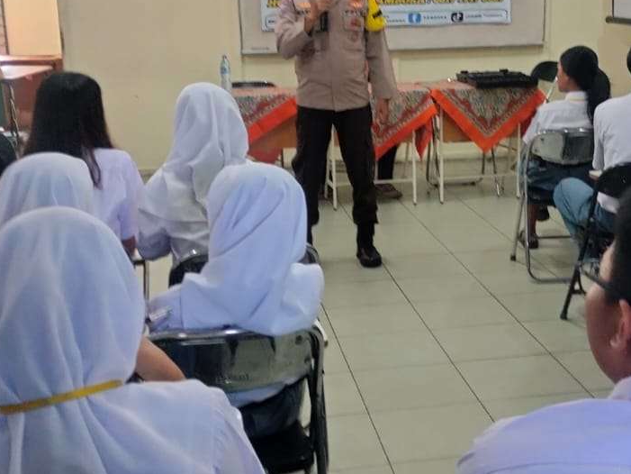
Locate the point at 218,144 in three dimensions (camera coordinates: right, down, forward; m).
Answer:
(-0.32, -0.31, 3.19)

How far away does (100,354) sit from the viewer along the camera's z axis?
147 centimetres

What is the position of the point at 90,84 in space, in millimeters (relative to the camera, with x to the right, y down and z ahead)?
(-725, -497, 3171)

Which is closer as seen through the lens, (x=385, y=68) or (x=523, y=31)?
(x=385, y=68)

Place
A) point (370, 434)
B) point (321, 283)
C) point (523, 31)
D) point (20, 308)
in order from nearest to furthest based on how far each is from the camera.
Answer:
point (20, 308), point (321, 283), point (370, 434), point (523, 31)

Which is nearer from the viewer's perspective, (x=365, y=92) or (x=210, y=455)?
(x=210, y=455)

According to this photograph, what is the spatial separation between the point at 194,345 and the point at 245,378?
0.14 m

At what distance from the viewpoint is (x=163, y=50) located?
689 centimetres

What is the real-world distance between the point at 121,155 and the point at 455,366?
56.2 inches

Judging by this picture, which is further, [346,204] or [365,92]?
[346,204]

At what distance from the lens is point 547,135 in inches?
172

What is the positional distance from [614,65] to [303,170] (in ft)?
11.7

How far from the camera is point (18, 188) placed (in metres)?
2.46

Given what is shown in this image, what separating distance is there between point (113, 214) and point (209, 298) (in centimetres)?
115

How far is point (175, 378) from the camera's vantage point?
2010 millimetres

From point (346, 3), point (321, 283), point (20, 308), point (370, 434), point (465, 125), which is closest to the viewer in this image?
point (20, 308)

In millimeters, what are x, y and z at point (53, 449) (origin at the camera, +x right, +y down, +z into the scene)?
(-371, 303, 1420)

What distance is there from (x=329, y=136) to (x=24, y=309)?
362 cm

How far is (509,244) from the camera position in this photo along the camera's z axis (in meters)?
5.16

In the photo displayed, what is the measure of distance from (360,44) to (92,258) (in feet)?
11.5

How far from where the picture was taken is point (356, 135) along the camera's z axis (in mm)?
4904

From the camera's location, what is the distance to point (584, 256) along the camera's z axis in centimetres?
383

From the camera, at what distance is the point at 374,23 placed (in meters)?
4.80
